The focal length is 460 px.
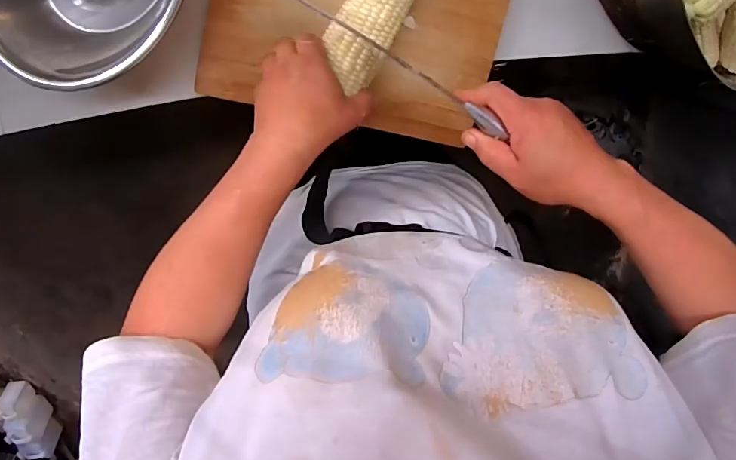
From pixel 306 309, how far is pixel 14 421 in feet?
6.689

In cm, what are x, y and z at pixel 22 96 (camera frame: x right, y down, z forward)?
(-41.4, -14.7, 42.4)

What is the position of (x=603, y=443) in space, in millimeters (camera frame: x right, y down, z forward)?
(121, 112, 195)

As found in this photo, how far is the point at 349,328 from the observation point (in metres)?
0.249

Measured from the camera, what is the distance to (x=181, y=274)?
329mm

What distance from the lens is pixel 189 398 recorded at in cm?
27.9

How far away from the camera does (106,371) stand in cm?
27.9

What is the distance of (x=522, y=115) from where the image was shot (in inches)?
12.49

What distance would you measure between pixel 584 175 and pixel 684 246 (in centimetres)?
9.8

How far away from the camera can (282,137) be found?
0.348 meters

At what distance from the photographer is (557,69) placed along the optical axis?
128.2 centimetres

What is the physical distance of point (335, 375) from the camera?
9.01 inches

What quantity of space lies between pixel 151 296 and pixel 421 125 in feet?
1.073

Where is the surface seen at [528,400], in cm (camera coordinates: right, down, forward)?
(8.6, 9.2, 22.4)

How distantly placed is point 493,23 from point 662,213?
276 mm

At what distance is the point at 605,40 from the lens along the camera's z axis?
487 millimetres
